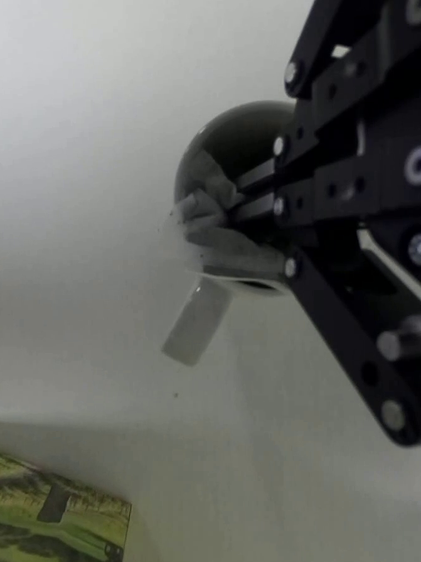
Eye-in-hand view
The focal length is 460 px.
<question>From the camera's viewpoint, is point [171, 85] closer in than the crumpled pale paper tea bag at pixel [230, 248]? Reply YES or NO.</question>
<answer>NO</answer>
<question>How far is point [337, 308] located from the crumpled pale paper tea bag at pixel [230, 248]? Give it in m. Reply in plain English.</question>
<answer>Close to 0.055 m.</answer>
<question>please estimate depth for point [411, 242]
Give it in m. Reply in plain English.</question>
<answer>0.086 m or so.</answer>
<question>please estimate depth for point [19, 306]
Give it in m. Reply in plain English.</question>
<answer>Maybe 0.259 m.</answer>
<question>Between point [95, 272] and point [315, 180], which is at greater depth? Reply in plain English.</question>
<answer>My answer is point [95, 272].</answer>
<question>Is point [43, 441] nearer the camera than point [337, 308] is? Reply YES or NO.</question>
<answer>NO</answer>
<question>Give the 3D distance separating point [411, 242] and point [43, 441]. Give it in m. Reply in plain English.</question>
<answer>Roughly 0.239 m.</answer>
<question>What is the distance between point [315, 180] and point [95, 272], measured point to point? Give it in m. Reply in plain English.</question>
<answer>Looks like 0.184 m.</answer>
